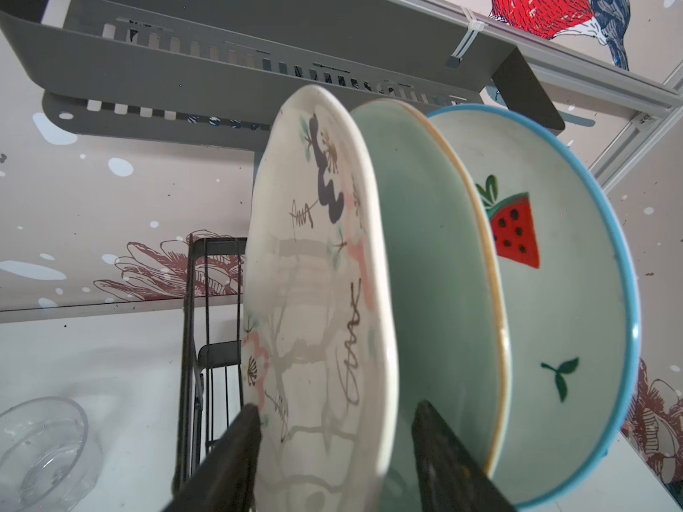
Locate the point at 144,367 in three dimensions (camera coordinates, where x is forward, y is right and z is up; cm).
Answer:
(38.2, -26.4, -13.8)

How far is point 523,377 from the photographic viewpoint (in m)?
0.132

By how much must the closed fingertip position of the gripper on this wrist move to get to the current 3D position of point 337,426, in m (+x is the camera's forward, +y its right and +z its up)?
(0.009, 0.001, -0.008)

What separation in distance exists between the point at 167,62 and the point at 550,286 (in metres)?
0.206

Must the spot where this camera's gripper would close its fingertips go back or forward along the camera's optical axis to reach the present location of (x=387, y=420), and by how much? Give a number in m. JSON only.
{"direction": "back", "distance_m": 0.020}

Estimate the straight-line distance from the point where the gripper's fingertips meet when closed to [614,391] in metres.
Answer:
0.095

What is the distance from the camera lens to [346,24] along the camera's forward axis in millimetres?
258

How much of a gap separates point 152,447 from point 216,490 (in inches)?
14.11

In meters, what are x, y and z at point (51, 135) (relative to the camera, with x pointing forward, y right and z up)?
(0.291, -0.304, 0.118)

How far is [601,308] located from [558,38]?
44.9 centimetres

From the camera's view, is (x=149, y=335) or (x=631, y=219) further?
(x=631, y=219)

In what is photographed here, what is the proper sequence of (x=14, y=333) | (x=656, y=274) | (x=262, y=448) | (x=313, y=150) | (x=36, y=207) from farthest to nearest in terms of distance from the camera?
(x=656, y=274) > (x=14, y=333) > (x=36, y=207) > (x=262, y=448) > (x=313, y=150)

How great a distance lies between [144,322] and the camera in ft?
1.381

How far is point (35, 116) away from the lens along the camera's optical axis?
0.277 metres

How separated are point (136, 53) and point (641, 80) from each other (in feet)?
2.058

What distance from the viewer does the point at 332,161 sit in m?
0.111

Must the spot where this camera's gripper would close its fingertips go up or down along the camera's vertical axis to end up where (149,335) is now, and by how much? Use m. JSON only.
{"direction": "down", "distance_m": 0.058}

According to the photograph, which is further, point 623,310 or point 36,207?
point 36,207

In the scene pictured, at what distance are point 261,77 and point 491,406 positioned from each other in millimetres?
178

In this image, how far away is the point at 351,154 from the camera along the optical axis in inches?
3.58

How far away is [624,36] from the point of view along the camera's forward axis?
409 millimetres

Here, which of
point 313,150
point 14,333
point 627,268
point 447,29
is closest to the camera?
point 627,268

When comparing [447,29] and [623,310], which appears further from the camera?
[447,29]

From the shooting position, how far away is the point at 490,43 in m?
0.302

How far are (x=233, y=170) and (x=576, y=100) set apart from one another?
53.9 centimetres

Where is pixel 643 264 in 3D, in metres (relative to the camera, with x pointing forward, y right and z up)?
(0.532, 0.544, -0.014)

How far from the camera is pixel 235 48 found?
24.0 centimetres
